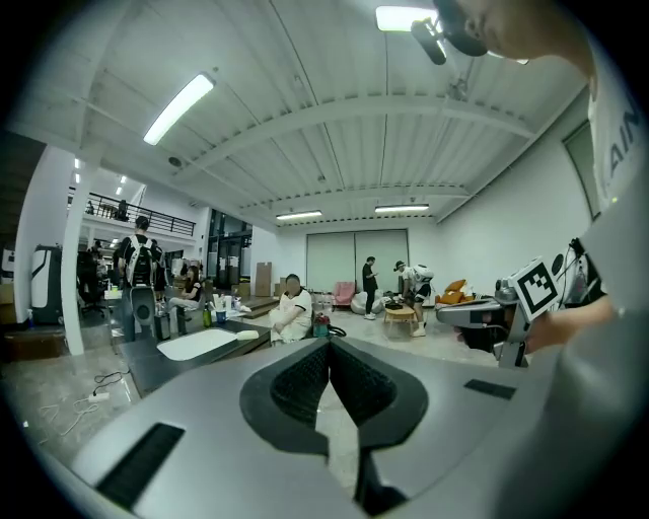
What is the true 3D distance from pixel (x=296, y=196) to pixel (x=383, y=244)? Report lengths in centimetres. 307.4 cm
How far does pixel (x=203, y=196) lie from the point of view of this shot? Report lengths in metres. 2.615 m
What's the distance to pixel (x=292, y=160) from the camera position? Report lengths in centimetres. 214.8 cm
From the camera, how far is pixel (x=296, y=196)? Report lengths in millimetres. 3339 mm
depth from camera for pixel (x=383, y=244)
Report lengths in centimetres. 478.0 cm
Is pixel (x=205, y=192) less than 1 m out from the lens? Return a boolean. False
